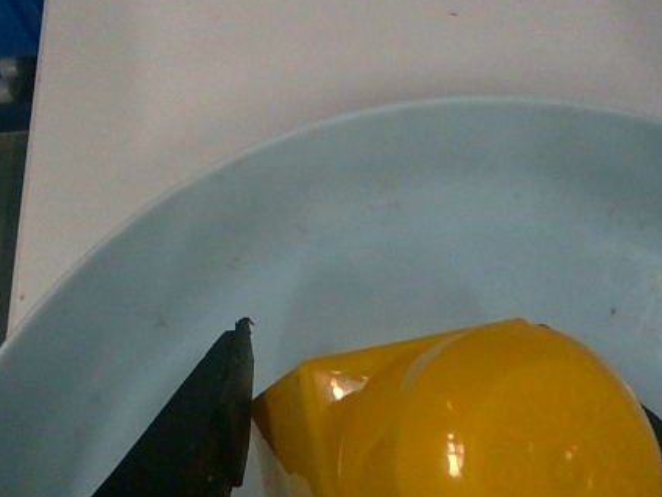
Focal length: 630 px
estimated depth of point (288,33): 148 mm.
point (463,402) to the rounded stud at (482,454) straight line: 6 mm.
distance camera to the rounded stud at (482,454): 61 mm.
distance from camera to point (139,401): 118 mm.
farthest of point (463,402) and point (81,426): Point (81,426).
viewer distance to point (544,393): 63 mm.
estimated 3D distance, point (288,33) to point (606,130): 75 mm.
